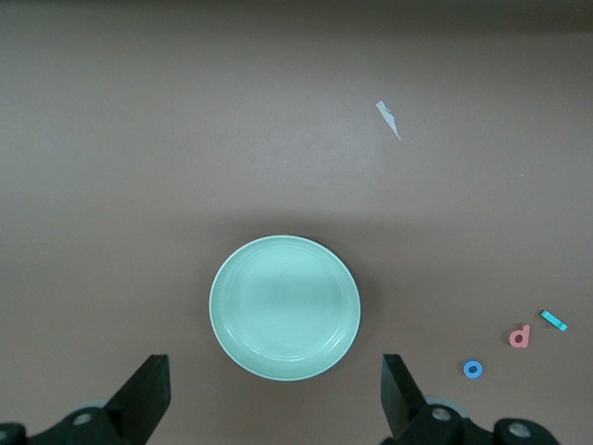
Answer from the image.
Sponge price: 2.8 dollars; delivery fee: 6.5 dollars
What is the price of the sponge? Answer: 2.8 dollars
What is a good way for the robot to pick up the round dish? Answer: Grip it gently by its rim and keep it level while lifting.
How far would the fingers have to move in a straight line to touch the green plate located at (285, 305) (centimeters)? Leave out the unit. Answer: 32.9
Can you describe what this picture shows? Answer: An open dark gripper is seen above a plain greyish-brown surface with a pale green plate, a few small pink and blue pieces to the right, and a pale scrap near the top.
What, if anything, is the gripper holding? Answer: The gripper is not holding anything; its fingers are open.
